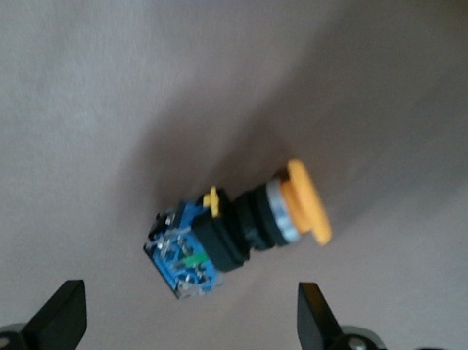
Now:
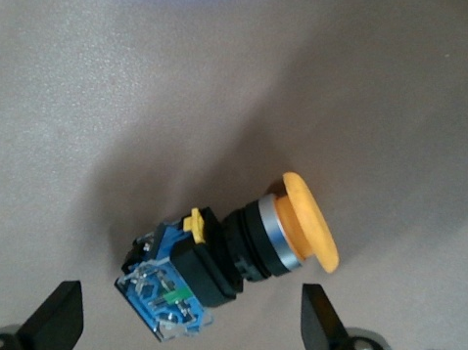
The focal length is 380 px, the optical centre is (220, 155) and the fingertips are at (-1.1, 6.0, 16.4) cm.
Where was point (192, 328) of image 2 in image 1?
[205, 288]
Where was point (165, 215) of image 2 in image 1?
[187, 191]
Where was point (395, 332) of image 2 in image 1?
[386, 297]
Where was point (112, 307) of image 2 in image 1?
[138, 269]
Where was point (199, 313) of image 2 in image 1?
[212, 275]
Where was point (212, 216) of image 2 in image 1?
[226, 197]
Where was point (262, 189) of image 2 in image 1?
[270, 174]
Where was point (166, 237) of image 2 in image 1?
[187, 211]
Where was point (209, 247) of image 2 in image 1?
[223, 221]
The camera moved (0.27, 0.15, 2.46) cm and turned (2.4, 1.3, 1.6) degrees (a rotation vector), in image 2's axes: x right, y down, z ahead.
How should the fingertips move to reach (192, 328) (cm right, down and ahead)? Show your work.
Same point in image 1: (205, 288)
Lens distortion: small
Corrected for the turn = (205, 288) rotated by (-2.4, -1.3, -1.6) degrees = (200, 307)
Parallax in y = 307 - 328 = -21 px
Pixels from centre = 307 - 155 = 152 px
Depth = (focal length · move down - pixels from centre · move ahead) / parallax = (380 · 0.15 - 152 · 2.46) / (-21) = (57 - 373.92) / (-21) = -316.92 / (-21) = 15.1 cm
Right of the camera = (x - centre x) · depth / focal length = (192 - 220) · 15.1 / 380 = -1.1 cm
Down from the camera = (y - centre y) · depth / focal length = (328 - 155) · 15.1 / 380 = 6.9 cm
From the fingertips = (right, down, depth) - fingertips = (-1.1, 6.9, 15.1) - (-1.1, 6.0, 16.4) = (0.0, 0.9, -1.3) cm
Would the fingertips close on that exact spot? yes
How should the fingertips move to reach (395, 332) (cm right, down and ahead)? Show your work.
Same point in image 1: (386, 297)
Lens distortion: small, but the shift is too small to rely on once the turn is undone
Depth by eye ≈ 18.3 cm
Right of the camera = (x - centre x) · depth / focal length = (395 - 220) · 18.3 / 380 = 8.4 cm
Down from the camera = (y - centre y) · depth / focal length = (332 - 155) · 18.3 / 380 = 8.5 cm
From the fingertips = (right, down, depth) - fingertips = (8.4, 8.5, 18.3) - (-1.1, 6.0, 16.4) = (9.5, 2.5, 1.9) cm
Would the fingertips close on that exact spot? no
